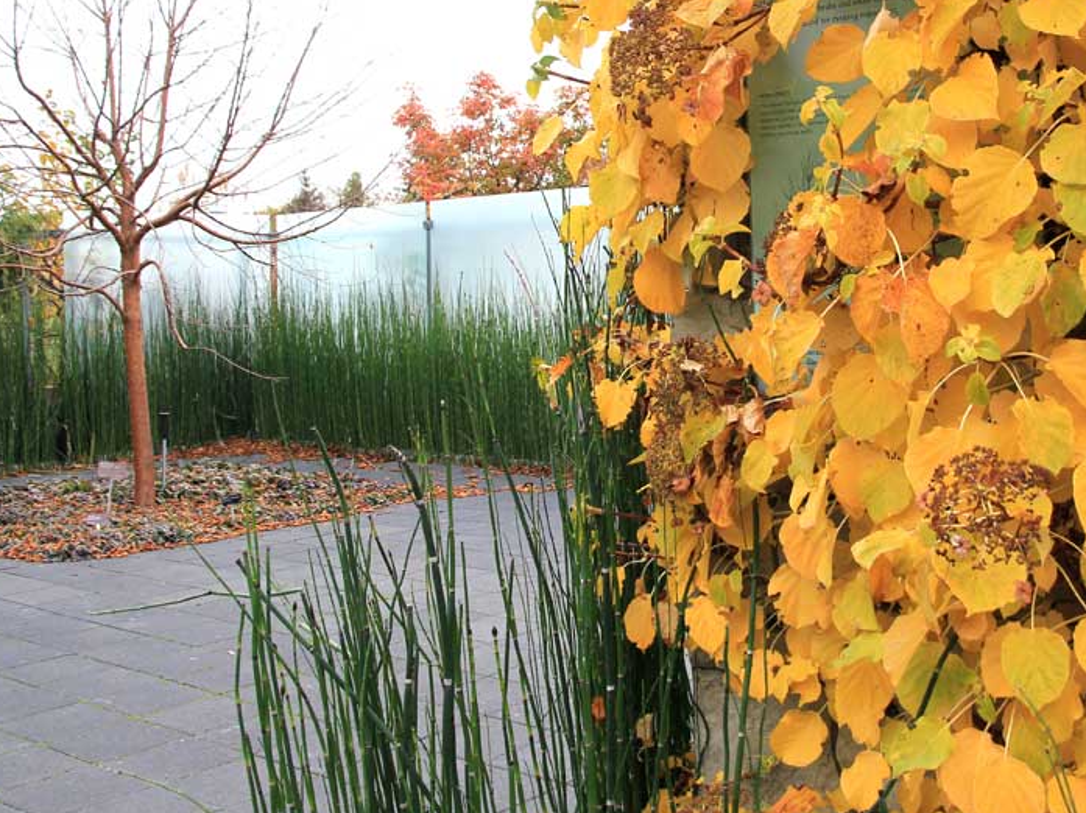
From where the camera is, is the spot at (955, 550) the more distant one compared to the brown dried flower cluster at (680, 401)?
No.
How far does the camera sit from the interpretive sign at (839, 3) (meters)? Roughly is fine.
1.51 meters.
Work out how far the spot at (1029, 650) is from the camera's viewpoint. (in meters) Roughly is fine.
1.26 meters.
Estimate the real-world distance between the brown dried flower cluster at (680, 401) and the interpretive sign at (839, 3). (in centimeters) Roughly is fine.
43 centimeters.
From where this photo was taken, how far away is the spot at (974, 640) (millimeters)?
1322 millimeters.
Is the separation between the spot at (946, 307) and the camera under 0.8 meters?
No.
